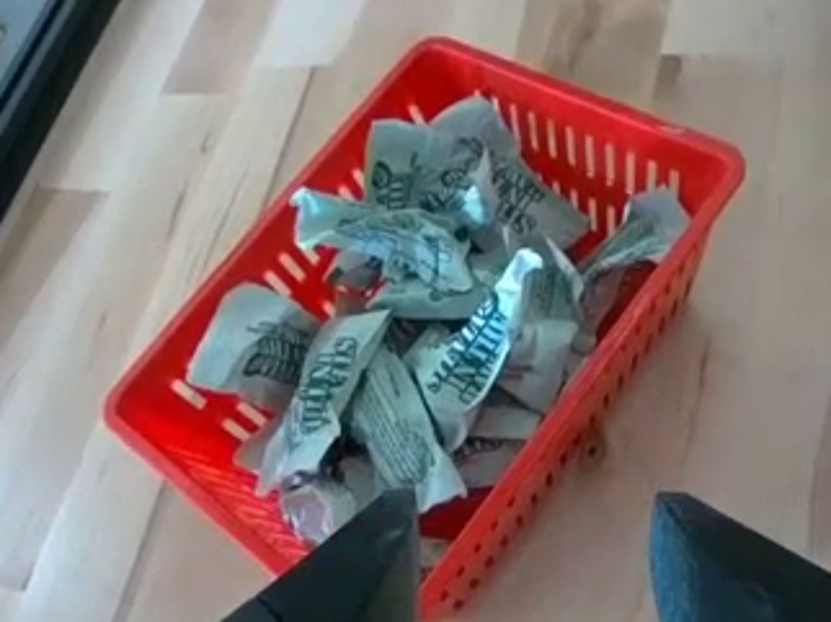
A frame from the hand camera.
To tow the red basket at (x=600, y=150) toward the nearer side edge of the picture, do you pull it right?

Yes

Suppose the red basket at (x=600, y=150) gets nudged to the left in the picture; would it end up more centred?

Yes

